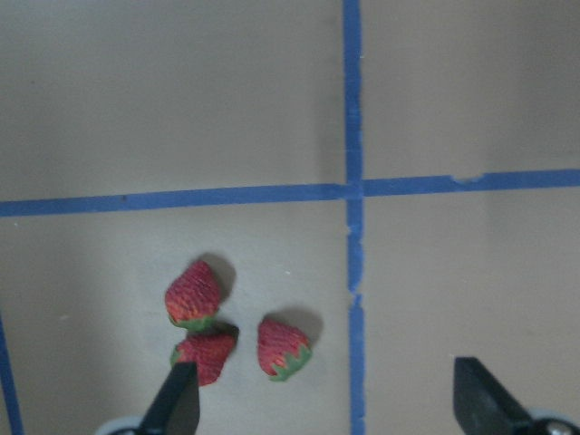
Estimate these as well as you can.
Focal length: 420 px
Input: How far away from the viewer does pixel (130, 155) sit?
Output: 249 mm
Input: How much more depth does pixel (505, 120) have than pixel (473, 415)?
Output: 97 mm
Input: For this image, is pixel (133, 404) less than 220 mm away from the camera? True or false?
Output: false
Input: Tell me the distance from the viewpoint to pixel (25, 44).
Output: 242 mm
